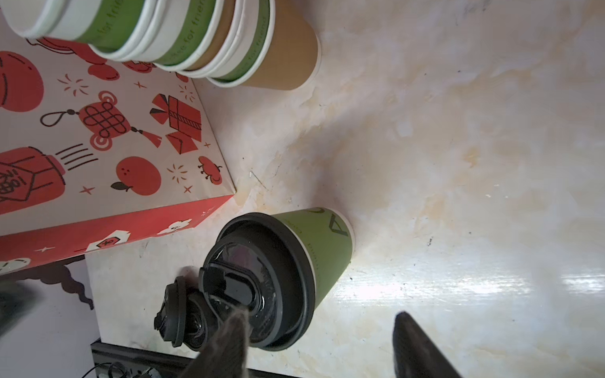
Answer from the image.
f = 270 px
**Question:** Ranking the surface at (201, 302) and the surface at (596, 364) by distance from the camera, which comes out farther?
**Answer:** The surface at (201, 302) is the more distant one.

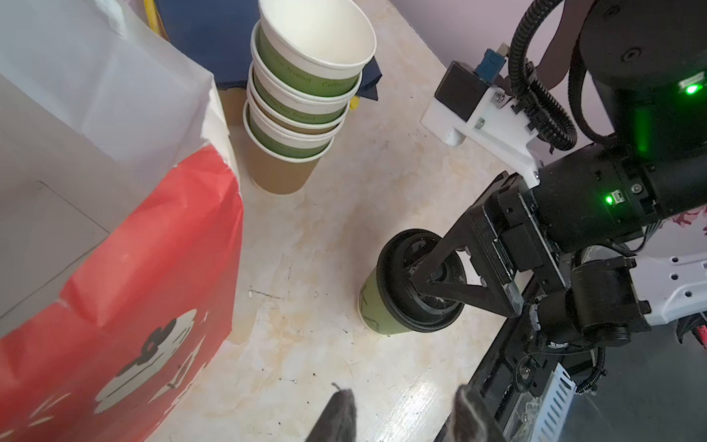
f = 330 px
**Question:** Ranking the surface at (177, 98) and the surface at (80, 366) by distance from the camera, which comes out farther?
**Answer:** The surface at (177, 98) is the more distant one.

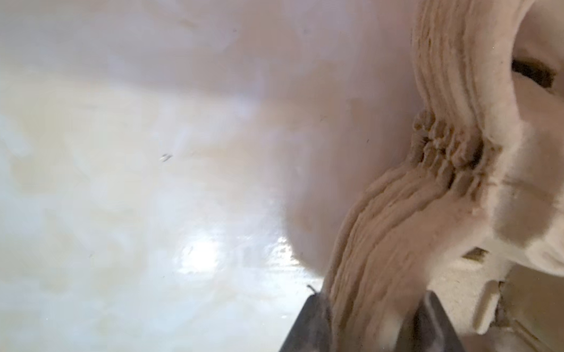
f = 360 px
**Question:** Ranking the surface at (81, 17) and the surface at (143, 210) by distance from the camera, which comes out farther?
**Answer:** The surface at (143, 210) is the more distant one.

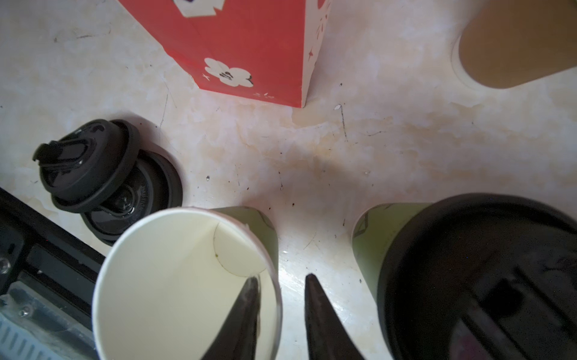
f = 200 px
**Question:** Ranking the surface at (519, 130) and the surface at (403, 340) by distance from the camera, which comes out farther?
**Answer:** The surface at (519, 130) is the more distant one.

